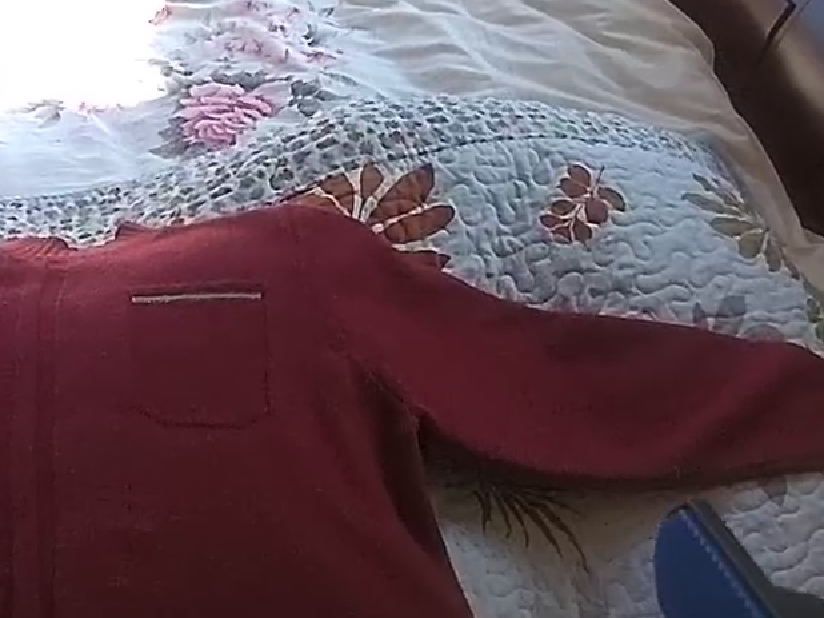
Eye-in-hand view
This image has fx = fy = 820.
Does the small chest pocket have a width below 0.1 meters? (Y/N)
Y.
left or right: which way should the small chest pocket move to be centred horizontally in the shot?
right
